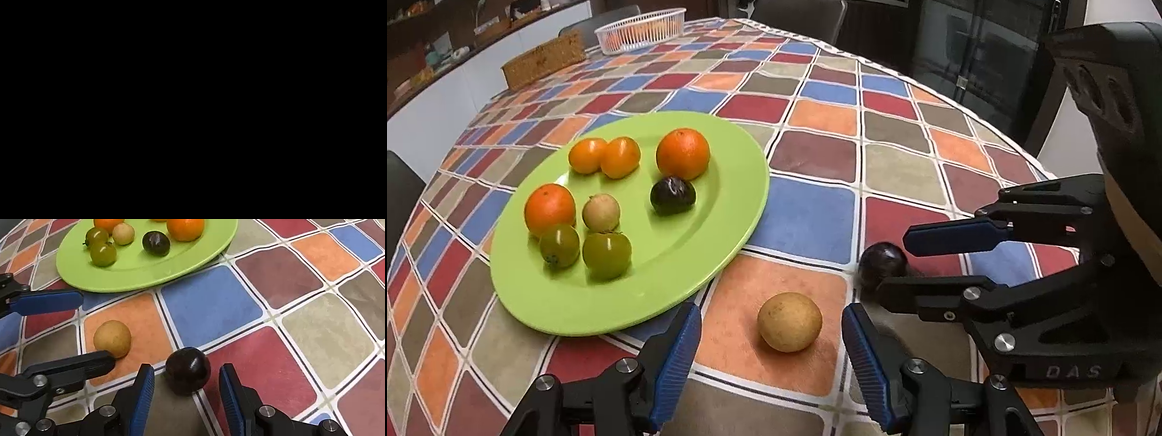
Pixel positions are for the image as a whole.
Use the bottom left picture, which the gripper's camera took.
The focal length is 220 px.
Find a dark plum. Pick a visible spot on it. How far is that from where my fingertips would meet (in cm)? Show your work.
Where the fingertips would meet: pixel (188, 370), depth: about 12.9 cm
Dark plum: pixel (187, 370), depth: about 12.3 cm
Forward = object depth - fingertip depth = 12.3 - 12.9 = -0.6 cm
Right of the fingertips: about 0.0 cm
Down from the fingertips: about -0.2 cm
Total distance = sqrt(forward^2 + right^2 + down^2) = sqrt((-0.6)^2 + 0.0^2 + (-0.2)^2) = 0.6 cm
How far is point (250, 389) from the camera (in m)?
0.096
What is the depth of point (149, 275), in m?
0.181
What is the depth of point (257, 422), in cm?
7.4
